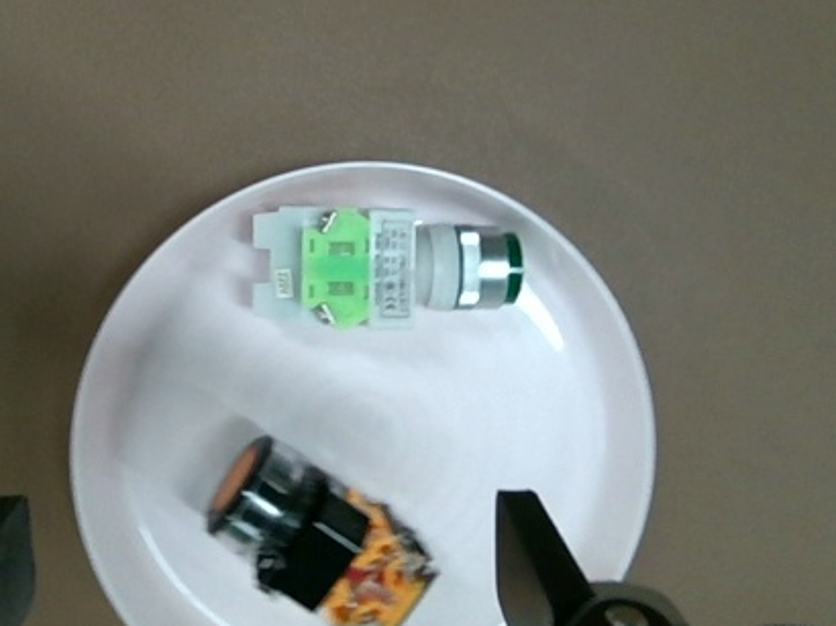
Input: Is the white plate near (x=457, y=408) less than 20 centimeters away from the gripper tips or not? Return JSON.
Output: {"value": true}
